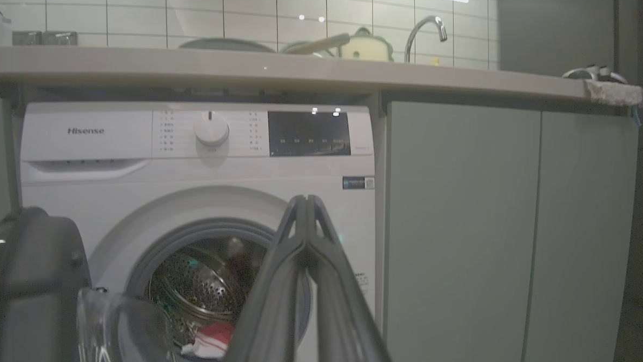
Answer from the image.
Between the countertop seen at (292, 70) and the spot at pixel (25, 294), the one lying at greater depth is the countertop seen at (292, 70).
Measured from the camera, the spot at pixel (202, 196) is 45 centimeters away.
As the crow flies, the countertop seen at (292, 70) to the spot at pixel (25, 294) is 47 centimeters.
